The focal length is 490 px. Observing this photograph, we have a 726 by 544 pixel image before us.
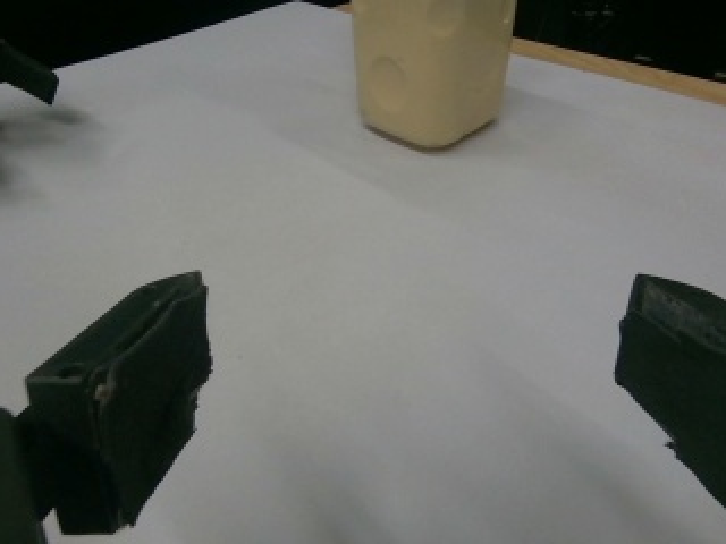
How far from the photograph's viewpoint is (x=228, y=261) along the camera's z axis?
254 mm

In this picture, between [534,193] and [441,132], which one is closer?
[534,193]

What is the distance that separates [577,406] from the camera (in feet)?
0.596

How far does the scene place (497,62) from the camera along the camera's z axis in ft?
1.017

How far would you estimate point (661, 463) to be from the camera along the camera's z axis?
0.164 meters

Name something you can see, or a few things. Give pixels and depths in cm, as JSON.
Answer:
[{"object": "cup", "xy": [434, 66], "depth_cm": 28.2}]

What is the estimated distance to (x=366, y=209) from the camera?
0.281m

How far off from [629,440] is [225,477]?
0.461ft

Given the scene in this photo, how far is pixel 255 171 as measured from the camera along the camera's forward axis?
0.321 meters

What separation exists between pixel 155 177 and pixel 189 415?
0.899 feet

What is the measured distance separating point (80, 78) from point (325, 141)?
286mm

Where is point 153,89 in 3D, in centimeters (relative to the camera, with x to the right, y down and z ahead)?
(-18.6, -16.2, 43.6)

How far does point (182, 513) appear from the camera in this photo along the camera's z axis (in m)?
0.161

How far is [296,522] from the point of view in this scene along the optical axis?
0.157 m

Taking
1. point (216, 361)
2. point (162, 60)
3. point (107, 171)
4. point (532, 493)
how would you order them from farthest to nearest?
point (162, 60)
point (107, 171)
point (216, 361)
point (532, 493)

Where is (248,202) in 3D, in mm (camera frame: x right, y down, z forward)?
(-68, -41, 293)

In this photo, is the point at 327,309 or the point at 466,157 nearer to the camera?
the point at 327,309

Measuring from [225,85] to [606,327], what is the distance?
36.9 centimetres
